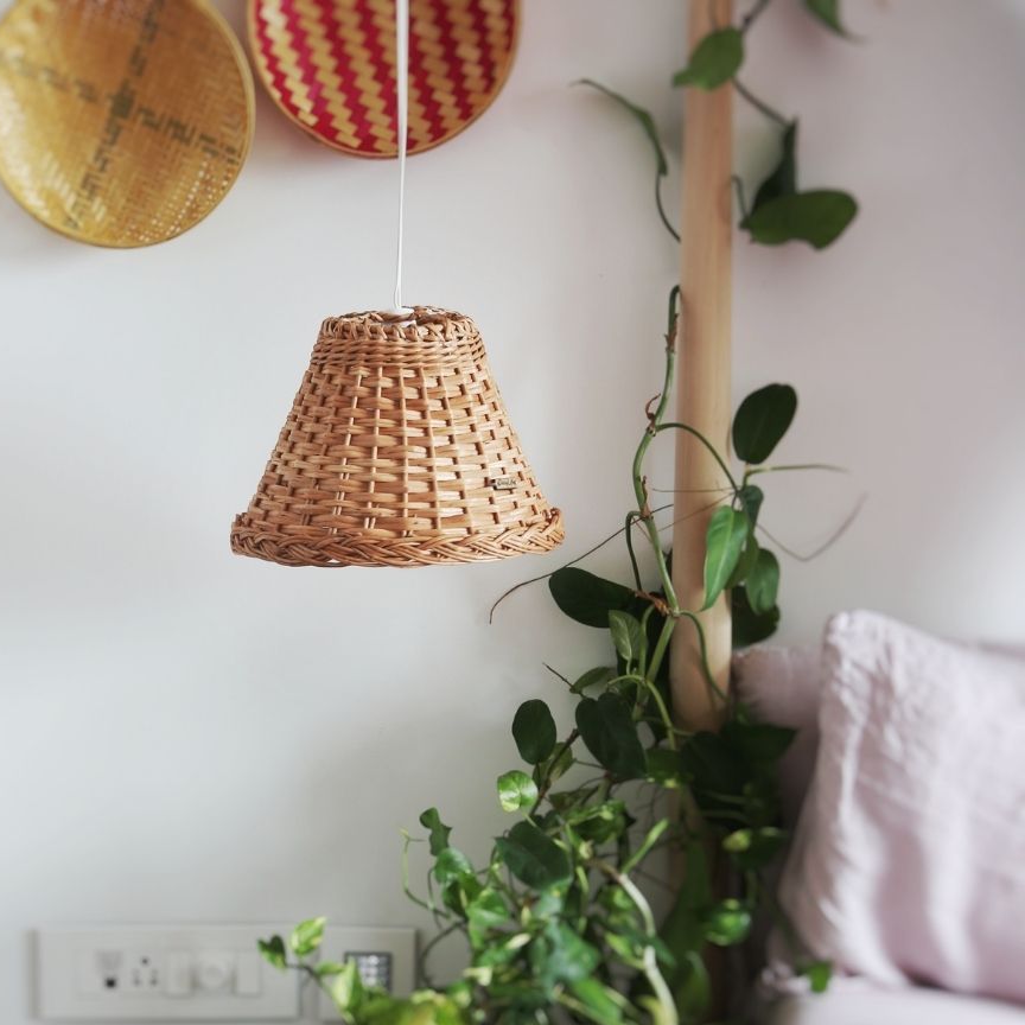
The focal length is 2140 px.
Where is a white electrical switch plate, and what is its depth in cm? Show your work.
Location: (159, 973)
Endpoints: (38, 971), (294, 978)
Size in the image = sqrt((294 - 38)^2 + (978 - 971)^2) = 256 px
Physical size ≈ 25.2 cm
Depth = focal length * physical size / size in the image = 2140 * 25.2 / 256 = 210.7 cm
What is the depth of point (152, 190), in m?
2.01
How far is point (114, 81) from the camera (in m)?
2.00
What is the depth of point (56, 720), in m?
2.10
